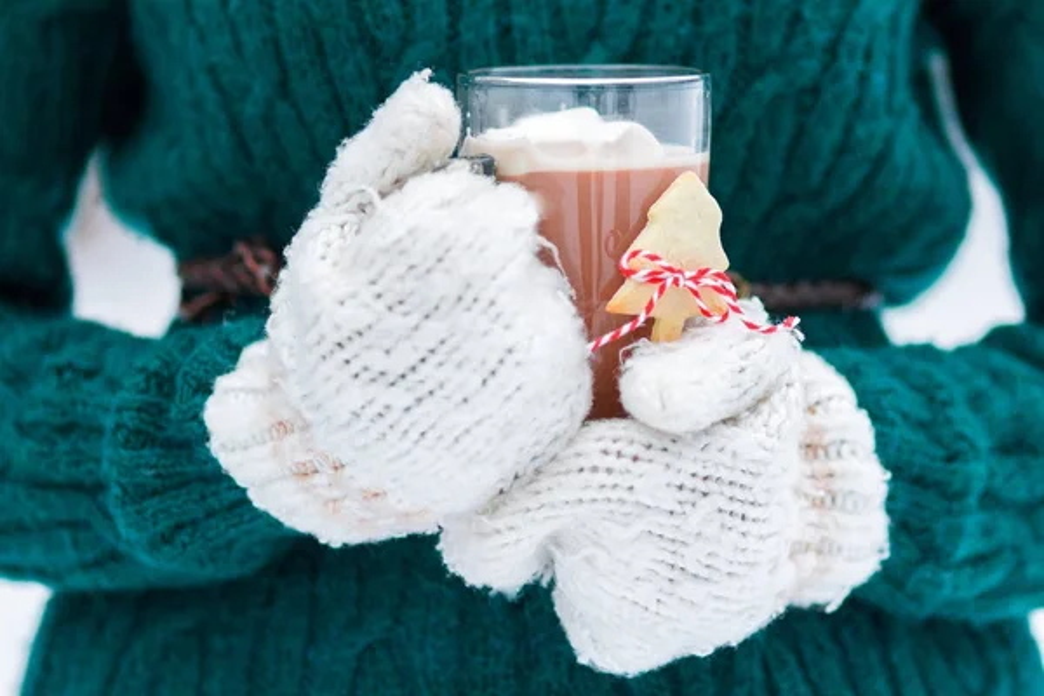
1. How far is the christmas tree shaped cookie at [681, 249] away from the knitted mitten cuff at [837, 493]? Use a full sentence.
The estimated distance from the knitted mitten cuff at [837, 493] to the christmas tree shaped cookie at [681, 249] is 11.9 cm.
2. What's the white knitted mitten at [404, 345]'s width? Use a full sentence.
The white knitted mitten at [404, 345] is approximately 10.5 cm in width.
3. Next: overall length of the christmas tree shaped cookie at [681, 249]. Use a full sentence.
The true length of the christmas tree shaped cookie at [681, 249], not its pixel size, is 5.4 cm.
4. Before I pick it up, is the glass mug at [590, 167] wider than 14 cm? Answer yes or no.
no
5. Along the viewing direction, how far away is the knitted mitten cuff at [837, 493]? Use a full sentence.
Along the camera's viewing axis, the knitted mitten cuff at [837, 493] is 57.0 cm out.
